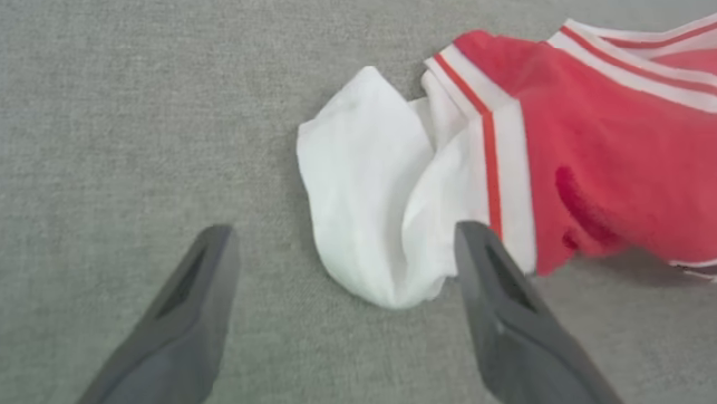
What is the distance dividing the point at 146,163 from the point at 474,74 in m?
0.13

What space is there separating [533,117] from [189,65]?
132mm

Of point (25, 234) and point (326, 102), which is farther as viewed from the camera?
point (326, 102)

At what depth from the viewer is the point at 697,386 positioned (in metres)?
0.20

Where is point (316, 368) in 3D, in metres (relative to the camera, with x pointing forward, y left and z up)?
(0.166, 0.013, -0.049)

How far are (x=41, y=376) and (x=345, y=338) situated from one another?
8.4 centimetres

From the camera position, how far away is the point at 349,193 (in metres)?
0.18

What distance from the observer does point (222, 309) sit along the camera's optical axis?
3.63 inches

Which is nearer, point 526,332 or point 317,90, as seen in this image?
point 526,332

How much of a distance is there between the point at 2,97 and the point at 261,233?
0.10 meters

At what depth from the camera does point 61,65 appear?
198 millimetres

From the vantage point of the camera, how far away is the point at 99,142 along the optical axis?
0.18m

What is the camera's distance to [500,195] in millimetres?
170

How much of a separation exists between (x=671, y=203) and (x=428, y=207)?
3.01 inches

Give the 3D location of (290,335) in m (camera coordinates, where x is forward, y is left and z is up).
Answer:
(0.169, 0.020, -0.040)

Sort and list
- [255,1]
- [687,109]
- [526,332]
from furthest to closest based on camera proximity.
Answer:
[255,1], [687,109], [526,332]

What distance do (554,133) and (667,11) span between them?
11.06 inches

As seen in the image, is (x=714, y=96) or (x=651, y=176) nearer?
(x=651, y=176)

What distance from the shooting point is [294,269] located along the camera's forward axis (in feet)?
0.59

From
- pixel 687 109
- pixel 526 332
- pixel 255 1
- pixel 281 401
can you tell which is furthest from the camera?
pixel 255 1

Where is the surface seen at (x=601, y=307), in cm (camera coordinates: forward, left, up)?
(20.7, -9.0, -3.9)

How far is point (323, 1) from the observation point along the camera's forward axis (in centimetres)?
26.0

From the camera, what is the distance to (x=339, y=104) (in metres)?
0.20
